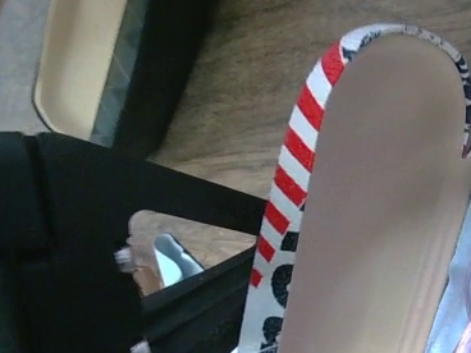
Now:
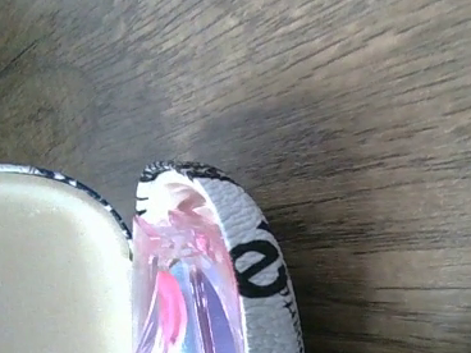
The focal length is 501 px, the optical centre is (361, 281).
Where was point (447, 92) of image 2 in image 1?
out of view
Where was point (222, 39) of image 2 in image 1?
out of view
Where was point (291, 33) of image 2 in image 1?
out of view
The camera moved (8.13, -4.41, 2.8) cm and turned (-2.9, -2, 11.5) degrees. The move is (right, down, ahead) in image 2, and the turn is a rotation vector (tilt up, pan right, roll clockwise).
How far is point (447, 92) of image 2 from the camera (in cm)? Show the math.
Same point in image 1: out of view, so can't triangulate
Estimated depth ≈ 7.0 cm
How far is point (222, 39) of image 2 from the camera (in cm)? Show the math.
Same point in image 1: out of view, so can't triangulate
Estimated depth ≈ 10.0 cm
